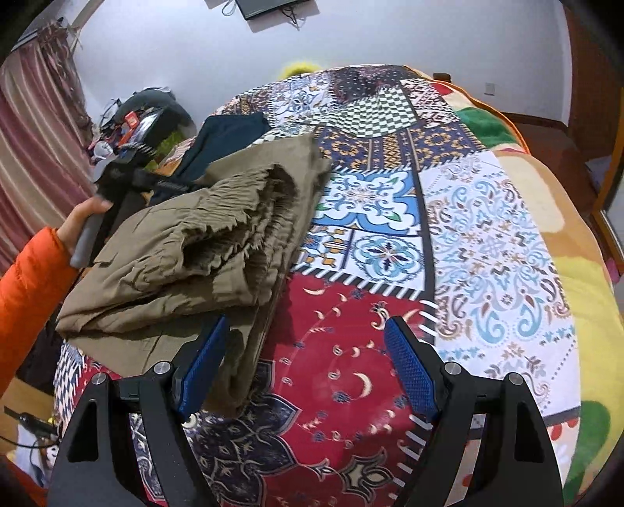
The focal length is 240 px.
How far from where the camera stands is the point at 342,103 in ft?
1.72

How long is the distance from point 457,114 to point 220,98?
1.60 metres

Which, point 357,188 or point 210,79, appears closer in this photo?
point 357,188

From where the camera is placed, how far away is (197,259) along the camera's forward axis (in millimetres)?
123

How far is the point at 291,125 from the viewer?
0.39 metres

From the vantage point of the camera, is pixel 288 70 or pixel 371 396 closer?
pixel 371 396

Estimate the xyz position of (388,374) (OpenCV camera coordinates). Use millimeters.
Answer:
(49, 69, 125)

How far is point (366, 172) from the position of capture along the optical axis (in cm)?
30.9

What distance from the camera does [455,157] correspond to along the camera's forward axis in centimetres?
22.9

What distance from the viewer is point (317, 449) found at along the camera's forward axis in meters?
0.10

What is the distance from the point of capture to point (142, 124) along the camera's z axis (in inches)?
8.36

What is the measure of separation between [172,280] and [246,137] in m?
0.50

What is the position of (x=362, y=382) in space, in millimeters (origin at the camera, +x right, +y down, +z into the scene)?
(33, 72, 124)

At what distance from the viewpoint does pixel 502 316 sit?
11.1 centimetres

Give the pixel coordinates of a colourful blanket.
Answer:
[577,296]

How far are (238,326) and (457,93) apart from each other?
0.55m

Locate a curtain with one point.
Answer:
(35,156)

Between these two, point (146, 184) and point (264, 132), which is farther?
point (264, 132)

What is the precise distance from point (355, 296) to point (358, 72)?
658 mm
